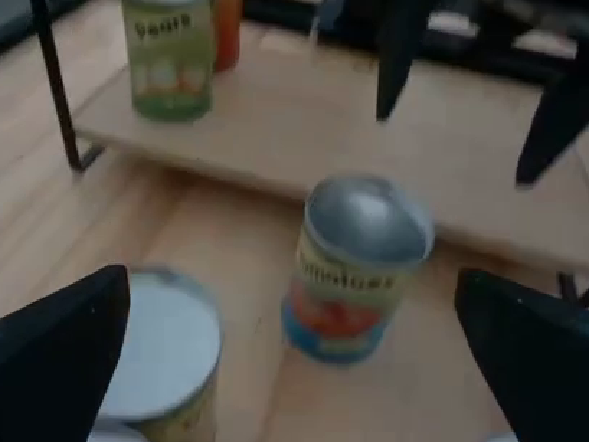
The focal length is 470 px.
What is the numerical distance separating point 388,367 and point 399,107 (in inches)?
9.48

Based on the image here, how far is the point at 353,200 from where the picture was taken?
0.848ft

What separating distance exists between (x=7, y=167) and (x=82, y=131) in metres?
0.08

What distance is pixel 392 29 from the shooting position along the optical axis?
0.22 metres

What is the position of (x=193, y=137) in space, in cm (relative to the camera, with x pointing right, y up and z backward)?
(-7.8, 6.5, -35.6)

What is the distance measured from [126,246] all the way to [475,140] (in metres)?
0.30

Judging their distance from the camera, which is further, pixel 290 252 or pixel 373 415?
pixel 290 252

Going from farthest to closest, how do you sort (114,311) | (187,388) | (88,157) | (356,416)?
1. (88,157)
2. (356,416)
3. (187,388)
4. (114,311)

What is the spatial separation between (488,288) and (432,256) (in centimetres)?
28.1

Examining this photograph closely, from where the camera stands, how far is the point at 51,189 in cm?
35.6

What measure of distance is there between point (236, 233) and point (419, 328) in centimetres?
14.6

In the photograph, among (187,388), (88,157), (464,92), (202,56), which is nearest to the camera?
(187,388)

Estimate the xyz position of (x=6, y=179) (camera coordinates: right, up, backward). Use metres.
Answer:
(-0.231, 0.034, -0.356)

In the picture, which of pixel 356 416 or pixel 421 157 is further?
pixel 421 157

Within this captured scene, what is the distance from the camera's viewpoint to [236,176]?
1.113 ft

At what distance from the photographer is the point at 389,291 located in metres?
0.24

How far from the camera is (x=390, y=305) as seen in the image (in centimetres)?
25.3

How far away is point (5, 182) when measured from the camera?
0.35m

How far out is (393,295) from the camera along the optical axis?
0.804 ft

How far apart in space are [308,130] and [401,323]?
0.17m

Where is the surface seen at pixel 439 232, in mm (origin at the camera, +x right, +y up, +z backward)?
(100, -8, -333)

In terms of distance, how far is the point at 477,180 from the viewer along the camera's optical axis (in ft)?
1.22

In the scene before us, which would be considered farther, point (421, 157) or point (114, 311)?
point (421, 157)
